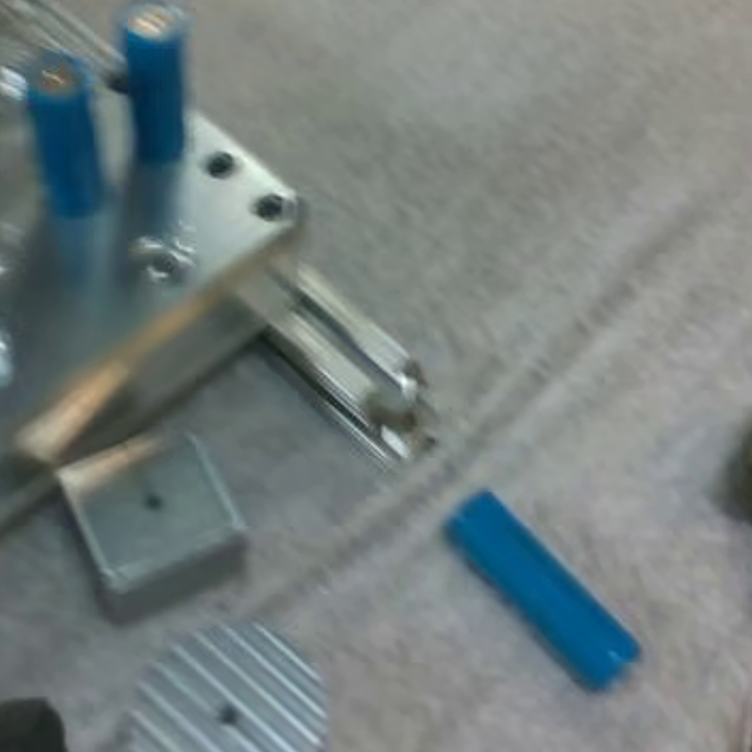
Counting pixel columns from the left edge, does the upright cylinders at (69, 133) come before the middle column? Answer in JSON.
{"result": "yes"}
If the image were flipped so that left becomes right, which side of the round disc would the upright cylinders at (69, 133) be on, left or right? Answer in JSON.
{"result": "right"}
Would the upright cylinders at (69, 133) have a bigger row number than the round disc in an image array where row 0 is the top? Answer in JSON.
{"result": "no"}
